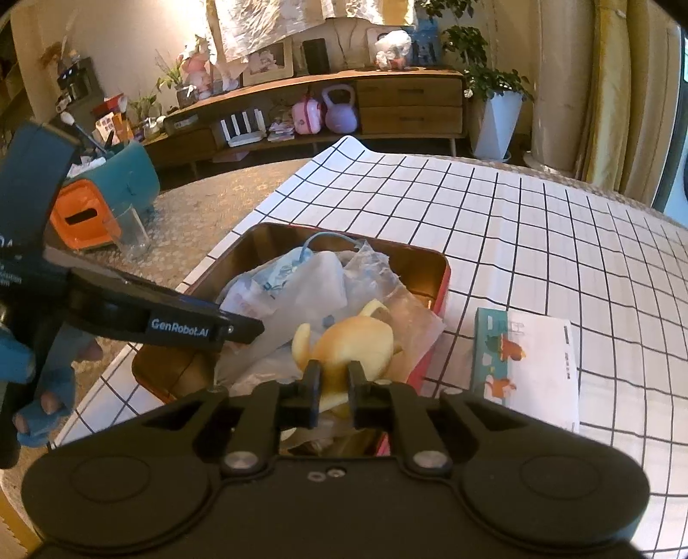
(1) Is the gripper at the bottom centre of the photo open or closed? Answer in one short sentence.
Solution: It is slightly open, with a narrow gap between its two fingertips.
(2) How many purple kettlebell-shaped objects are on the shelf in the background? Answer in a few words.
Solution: Just one.
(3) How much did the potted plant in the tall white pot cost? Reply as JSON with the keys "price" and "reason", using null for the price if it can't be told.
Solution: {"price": null, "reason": "The photo doesn't show what the plant cost."}
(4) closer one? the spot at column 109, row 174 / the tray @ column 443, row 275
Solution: The tray @ column 443, row 275
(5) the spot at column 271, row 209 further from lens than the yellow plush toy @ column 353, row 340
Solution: Yes
